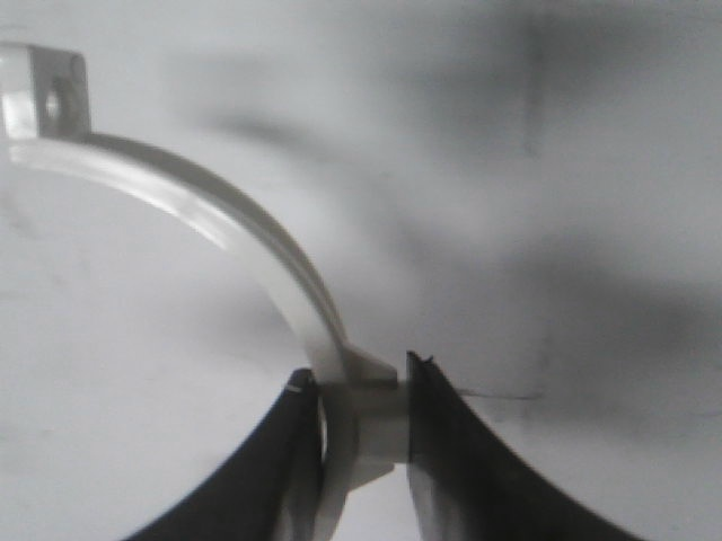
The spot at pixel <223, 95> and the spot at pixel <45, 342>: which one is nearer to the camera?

The spot at pixel <223, 95>.

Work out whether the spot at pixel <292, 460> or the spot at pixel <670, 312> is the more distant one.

The spot at pixel <670, 312>.

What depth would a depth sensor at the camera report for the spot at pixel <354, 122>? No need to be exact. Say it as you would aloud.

One hundred sixty-three millimetres.

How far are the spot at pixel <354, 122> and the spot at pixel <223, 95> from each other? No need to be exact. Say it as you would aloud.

Thirty-nine millimetres.

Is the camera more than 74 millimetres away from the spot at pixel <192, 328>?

Yes.

